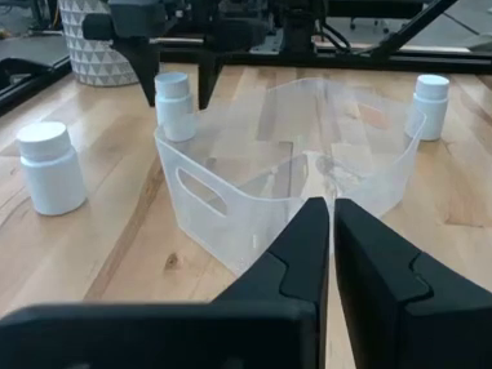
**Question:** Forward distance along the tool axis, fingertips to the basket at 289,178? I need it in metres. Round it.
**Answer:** roughly 0.27 m

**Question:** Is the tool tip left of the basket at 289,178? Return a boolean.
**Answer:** false

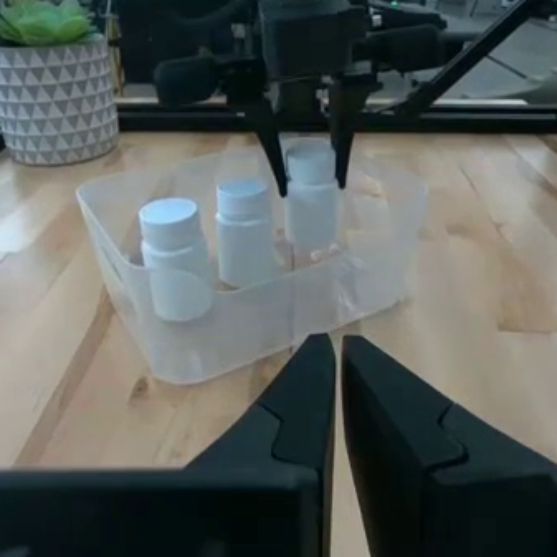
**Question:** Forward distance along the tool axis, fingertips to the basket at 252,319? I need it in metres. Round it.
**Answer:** roughly 0.18 m

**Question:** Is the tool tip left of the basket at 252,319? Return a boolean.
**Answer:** false

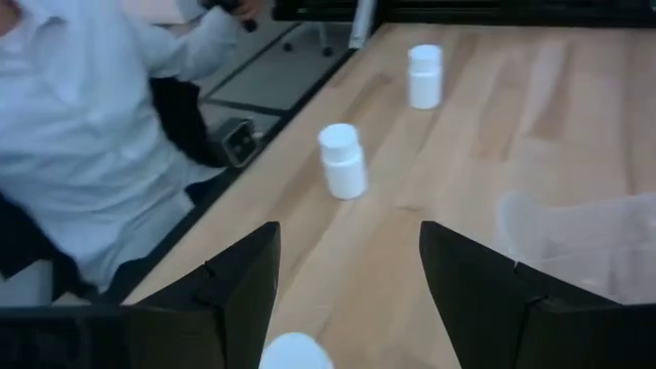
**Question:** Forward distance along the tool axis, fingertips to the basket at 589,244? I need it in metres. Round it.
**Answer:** roughly 0.14 m

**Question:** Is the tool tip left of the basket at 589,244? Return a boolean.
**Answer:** true

